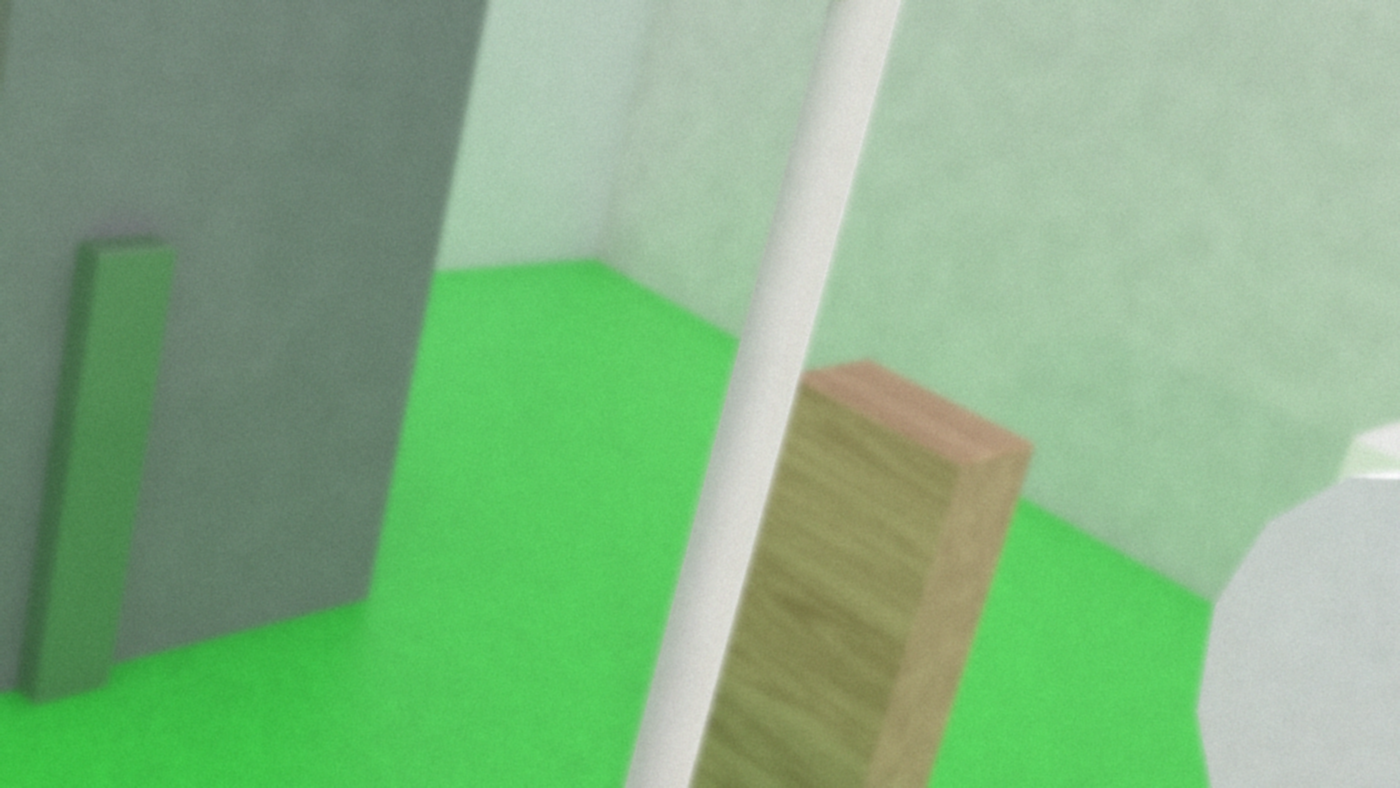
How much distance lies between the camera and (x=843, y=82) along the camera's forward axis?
0.968 feet

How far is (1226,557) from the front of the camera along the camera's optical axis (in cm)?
320.1

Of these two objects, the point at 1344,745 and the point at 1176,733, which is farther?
the point at 1176,733

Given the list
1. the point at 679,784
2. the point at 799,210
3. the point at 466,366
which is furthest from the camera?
the point at 466,366

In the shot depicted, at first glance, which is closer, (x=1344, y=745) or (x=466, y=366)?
(x=1344, y=745)

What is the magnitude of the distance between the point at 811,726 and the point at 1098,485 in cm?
170.1

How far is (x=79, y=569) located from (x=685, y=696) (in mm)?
1974

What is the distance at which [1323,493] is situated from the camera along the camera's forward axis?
16.68 inches

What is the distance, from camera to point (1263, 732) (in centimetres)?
43.7

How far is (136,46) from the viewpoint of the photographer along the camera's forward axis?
79.96 inches

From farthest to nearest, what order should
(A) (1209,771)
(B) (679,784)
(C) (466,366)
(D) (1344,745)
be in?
(C) (466,366) → (A) (1209,771) → (D) (1344,745) → (B) (679,784)

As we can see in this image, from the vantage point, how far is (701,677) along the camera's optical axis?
0.328m

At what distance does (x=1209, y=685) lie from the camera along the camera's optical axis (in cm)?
44.8

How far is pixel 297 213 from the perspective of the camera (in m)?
2.268

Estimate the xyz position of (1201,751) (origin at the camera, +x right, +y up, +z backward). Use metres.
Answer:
(0.641, -0.457, -2.763)

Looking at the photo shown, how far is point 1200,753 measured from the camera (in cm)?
275.8

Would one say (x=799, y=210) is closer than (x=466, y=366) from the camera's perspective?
Yes

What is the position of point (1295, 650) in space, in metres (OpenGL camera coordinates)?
(0.118, -0.051, -0.430)

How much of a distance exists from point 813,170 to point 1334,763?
0.193 meters

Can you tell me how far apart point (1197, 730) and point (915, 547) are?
4.305ft

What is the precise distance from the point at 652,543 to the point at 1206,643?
0.811 metres

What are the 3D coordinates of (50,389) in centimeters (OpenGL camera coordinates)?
(-63.7, 0.4, -212.1)

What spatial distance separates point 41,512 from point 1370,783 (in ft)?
6.326
